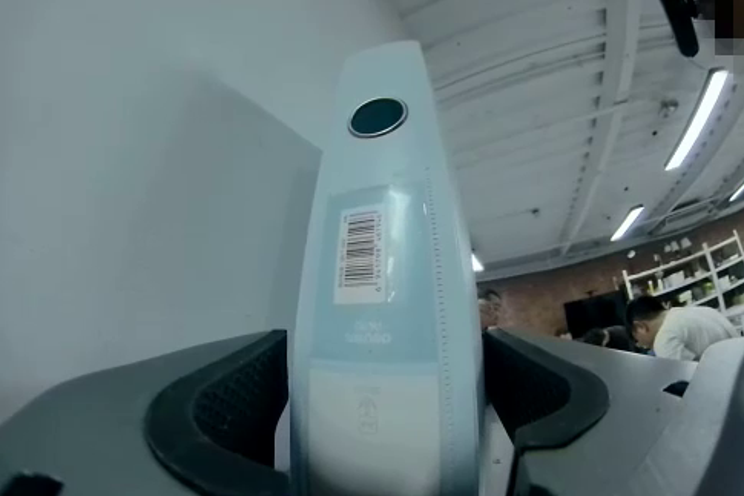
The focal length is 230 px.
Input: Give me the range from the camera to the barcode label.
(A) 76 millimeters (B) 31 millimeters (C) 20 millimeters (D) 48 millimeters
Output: (A) 76 millimeters
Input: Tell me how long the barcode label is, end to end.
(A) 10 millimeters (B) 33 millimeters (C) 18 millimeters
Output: (B) 33 millimeters
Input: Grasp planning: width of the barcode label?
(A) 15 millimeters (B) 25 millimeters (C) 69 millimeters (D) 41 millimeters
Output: (A) 15 millimeters
